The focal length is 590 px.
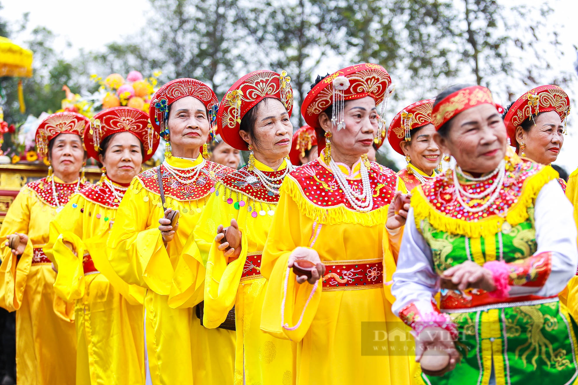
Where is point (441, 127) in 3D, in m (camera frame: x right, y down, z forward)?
(0.61, -0.26, 2.40)

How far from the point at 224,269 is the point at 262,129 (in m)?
0.99

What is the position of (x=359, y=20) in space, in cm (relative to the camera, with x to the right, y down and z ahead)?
(176, -429, 1481)

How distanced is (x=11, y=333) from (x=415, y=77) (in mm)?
8541

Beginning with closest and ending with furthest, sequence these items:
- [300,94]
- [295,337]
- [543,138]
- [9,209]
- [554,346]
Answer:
[554,346], [295,337], [543,138], [9,209], [300,94]

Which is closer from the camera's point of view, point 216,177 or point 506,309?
point 506,309

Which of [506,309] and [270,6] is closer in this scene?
[506,309]

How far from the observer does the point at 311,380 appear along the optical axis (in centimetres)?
304

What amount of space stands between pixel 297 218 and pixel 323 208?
0.17 meters

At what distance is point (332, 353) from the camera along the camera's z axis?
302cm

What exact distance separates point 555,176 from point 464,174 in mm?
335

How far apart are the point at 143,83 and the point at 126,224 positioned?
3.22 m

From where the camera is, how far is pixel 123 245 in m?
4.42

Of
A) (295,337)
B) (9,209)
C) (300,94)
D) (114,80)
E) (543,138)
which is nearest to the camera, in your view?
(295,337)

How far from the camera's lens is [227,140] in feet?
14.0

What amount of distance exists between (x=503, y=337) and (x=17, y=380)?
16.6 feet

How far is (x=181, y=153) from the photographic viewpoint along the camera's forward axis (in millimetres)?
4763

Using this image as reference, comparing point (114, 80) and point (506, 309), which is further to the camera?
point (114, 80)

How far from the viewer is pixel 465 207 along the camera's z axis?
2296 millimetres

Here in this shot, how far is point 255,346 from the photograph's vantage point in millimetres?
3810

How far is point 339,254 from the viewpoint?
10.1ft

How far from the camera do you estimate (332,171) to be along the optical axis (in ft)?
10.7

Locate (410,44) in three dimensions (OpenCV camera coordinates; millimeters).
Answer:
(2454, -3009, 12031)
